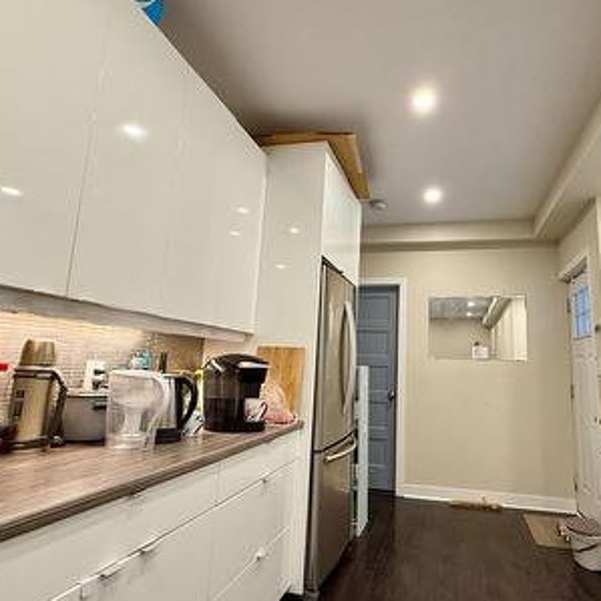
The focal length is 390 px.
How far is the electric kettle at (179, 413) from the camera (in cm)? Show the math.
Endpoints: (179, 373), (173, 442)
Physical span ≈ 26.9 cm
Apparent span = √((179 − 173)² + (442 − 373)²) = 69 px
Depth = focal length × physical span ÷ apparent span = 390 × 26.9 ÷ 69 = 152.0 cm
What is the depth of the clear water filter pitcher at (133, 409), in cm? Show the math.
Endpoints: (136, 369), (136, 448)
Physical span ≈ 27.3 cm
Apparent span = 448 − 369 = 79 px
Depth = focal length × physical span ÷ apparent span = 390 × 27.3 ÷ 79 = 134.8 cm
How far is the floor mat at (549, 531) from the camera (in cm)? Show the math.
Endpoints: (524, 514), (570, 548)
Physical span ≈ 45.5 cm
Apparent span = √((570 − 524)² + (548 − 514)²) = 57 px
Depth = focal length × physical span ÷ apparent span = 390 × 45.5 ÷ 57 = 311.3 cm
